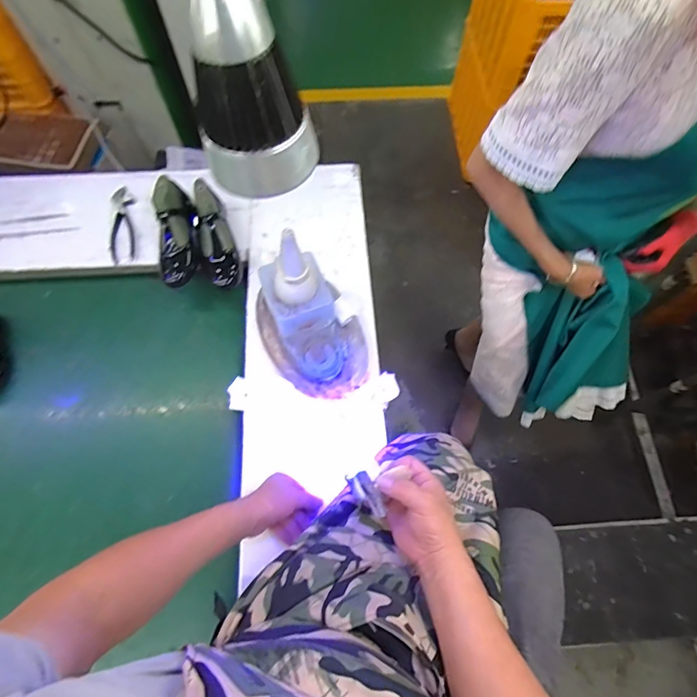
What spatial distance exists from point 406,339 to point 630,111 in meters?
1.184

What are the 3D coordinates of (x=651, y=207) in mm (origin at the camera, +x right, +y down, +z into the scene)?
(448, -209, 636)

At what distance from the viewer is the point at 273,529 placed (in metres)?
0.662

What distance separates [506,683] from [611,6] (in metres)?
0.649

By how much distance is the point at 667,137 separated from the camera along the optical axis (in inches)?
20.42

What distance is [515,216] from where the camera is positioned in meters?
0.682

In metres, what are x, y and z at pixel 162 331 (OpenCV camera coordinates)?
(-0.399, -0.036, 0.920)

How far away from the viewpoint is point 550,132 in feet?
1.791

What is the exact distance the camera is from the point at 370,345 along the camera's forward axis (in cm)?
79.4

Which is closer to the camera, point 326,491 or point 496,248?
point 326,491

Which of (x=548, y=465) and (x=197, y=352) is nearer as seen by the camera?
(x=197, y=352)

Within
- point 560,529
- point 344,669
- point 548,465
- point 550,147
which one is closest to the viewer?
point 344,669

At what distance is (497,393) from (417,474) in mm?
573

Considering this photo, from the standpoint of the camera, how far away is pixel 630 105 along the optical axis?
1.663 feet

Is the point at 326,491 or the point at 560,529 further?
the point at 560,529

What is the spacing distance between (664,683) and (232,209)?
1.719 metres

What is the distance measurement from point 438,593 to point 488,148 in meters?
0.583

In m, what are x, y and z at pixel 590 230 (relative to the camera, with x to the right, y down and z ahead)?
(0.403, -0.197, 0.715)

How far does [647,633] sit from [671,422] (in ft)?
2.320

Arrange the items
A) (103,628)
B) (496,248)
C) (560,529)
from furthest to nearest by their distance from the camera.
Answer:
(560,529) > (496,248) > (103,628)

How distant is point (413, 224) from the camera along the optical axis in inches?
78.39

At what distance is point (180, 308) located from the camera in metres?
0.916

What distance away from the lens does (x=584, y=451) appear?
5.040 feet
